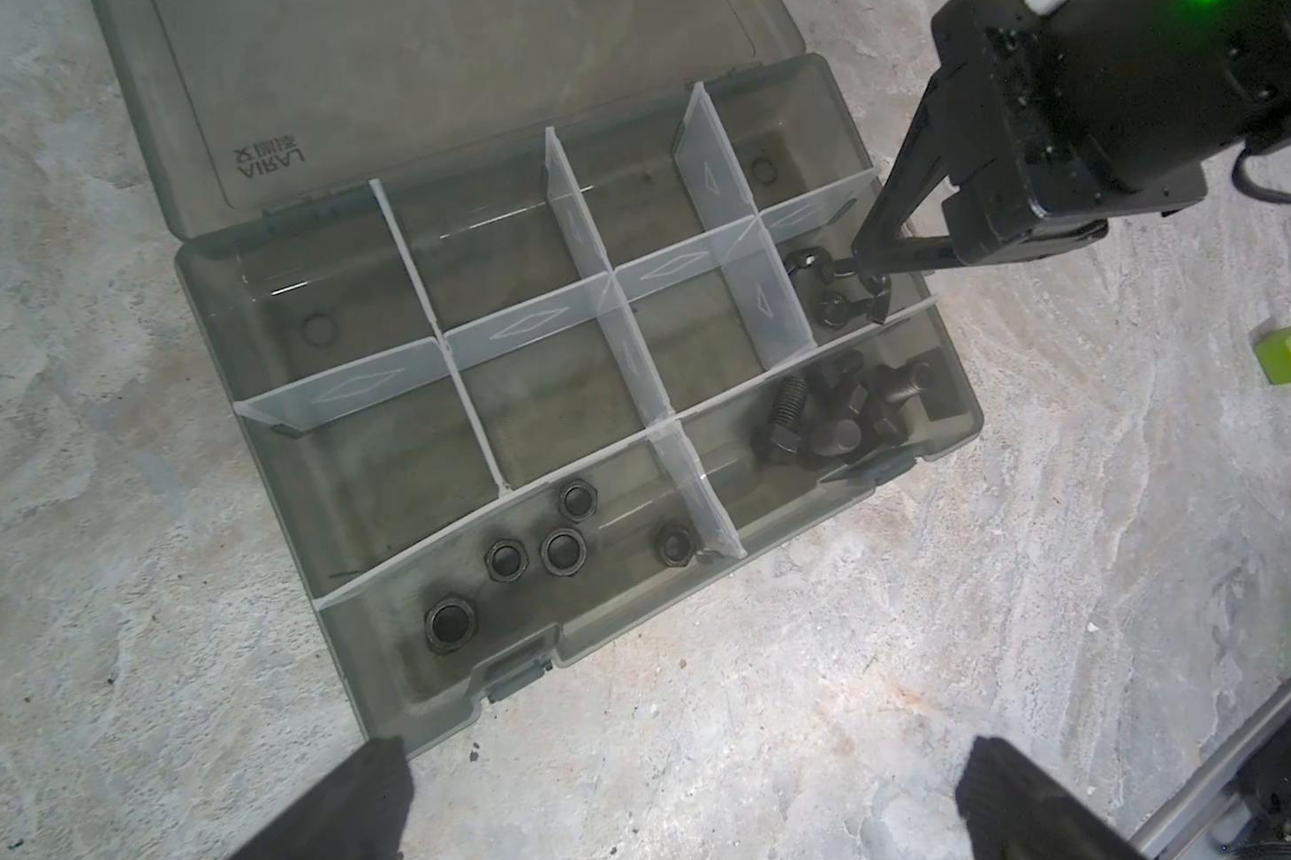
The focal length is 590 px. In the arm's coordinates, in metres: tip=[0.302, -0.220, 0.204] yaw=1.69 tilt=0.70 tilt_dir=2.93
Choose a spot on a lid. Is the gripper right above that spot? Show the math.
Lid: at (346, 21)
Spot straight below the gripper: (592, 623)
Error right in the image ≈ -0.123 m
Error up in the image ≈ 0.267 m
Image right, in the arm's axes = (cos(yaw), sin(yaw)) = (cos(1.69), sin(1.69)) = (-0.119, 0.993)
Image up, in the arm's axes = (-sin(yaw), cos(yaw)) = (-0.993, -0.119)
Move = error right × image right + error up × image up = -0.123 × (-0.119, 0.993) + 0.267 × (-0.993, -0.119) = (-0.250, -0.154) m
Goal = tip + move = (0.302, -0.220) + (-0.250, -0.154) = (0.052, -0.374) m
Length of the move = √((-0.250)² + (-0.154)²) = 0.294 m
Lined up (within 0.02 m)? 0.294 ≥ 0.02, so no
